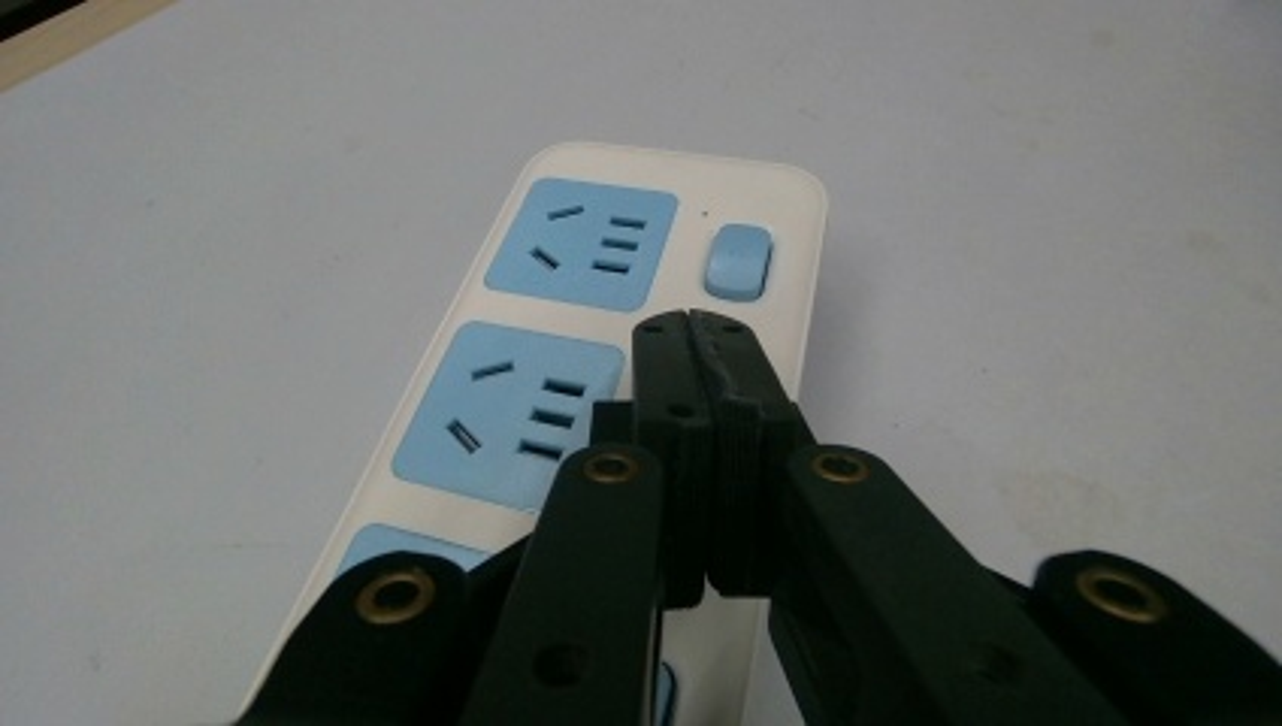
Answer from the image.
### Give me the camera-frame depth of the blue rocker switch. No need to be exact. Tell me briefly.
Somewhere near 13 cm.

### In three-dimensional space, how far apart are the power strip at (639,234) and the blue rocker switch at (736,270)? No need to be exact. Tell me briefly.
Approximately 2 cm.

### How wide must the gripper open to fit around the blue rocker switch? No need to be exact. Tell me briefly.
The blue rocker switch: about 1 cm.

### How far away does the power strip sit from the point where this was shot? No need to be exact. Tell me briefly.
That's 14 cm.

